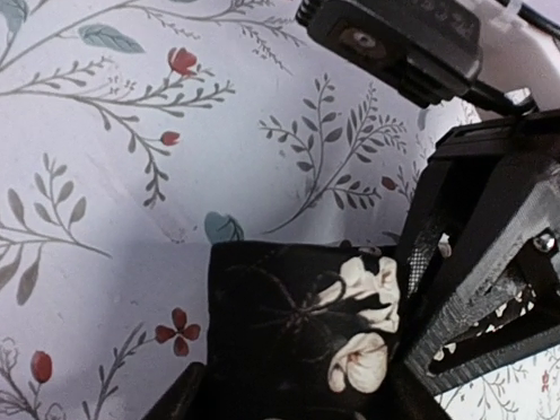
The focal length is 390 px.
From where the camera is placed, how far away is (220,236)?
116 millimetres

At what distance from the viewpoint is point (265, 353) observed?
0.249 ft

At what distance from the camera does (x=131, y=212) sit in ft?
0.334

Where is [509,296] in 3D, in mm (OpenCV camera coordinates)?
(80, 32, 117)

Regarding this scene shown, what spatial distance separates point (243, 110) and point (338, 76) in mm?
60

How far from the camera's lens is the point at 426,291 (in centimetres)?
11.3

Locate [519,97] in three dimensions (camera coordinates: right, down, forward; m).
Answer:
(0.087, -0.040, 0.116)

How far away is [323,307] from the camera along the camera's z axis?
78mm

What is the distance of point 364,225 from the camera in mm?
152

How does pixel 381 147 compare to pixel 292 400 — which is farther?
pixel 381 147

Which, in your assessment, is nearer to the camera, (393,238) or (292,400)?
(292,400)

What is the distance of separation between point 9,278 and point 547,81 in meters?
0.161

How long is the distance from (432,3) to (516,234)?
0.065 meters

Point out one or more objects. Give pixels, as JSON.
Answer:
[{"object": "rolled tie", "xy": [298, 339]}]

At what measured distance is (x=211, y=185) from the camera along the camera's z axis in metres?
0.119

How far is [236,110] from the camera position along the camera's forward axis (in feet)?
0.431

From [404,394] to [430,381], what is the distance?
0.033 meters

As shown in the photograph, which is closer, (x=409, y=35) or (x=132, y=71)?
(x=409, y=35)
